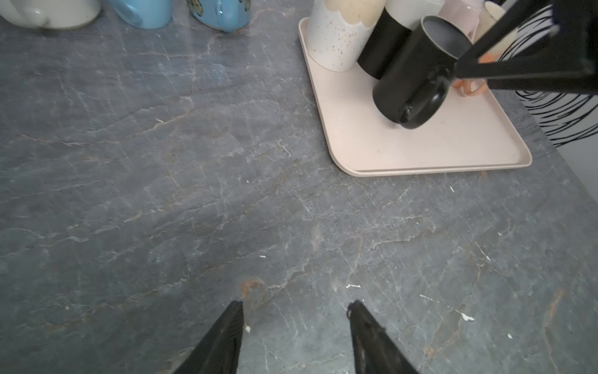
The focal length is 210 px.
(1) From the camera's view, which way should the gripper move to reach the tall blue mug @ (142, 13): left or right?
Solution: left
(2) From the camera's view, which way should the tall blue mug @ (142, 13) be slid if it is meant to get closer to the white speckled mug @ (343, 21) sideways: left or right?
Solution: right
